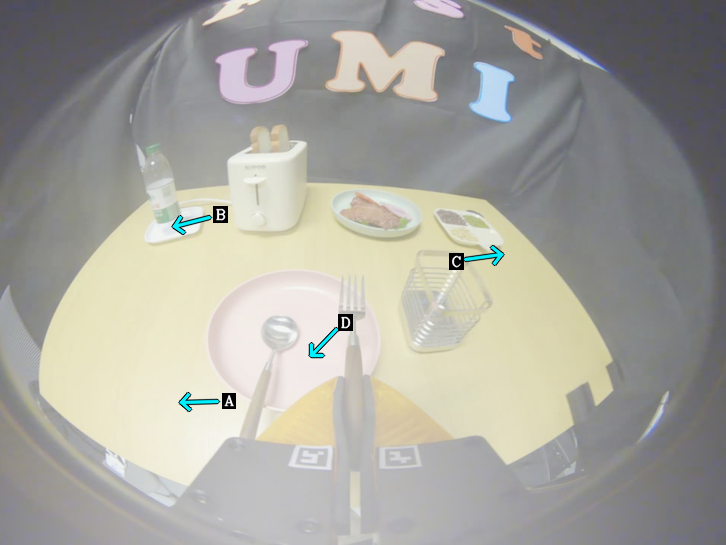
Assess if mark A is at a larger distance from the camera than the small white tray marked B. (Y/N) N
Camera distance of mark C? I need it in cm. 51.3 centimeters
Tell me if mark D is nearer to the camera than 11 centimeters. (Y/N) N
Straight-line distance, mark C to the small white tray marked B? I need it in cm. 72.1 centimeters
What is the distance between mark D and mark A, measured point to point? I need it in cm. 17.6 centimeters
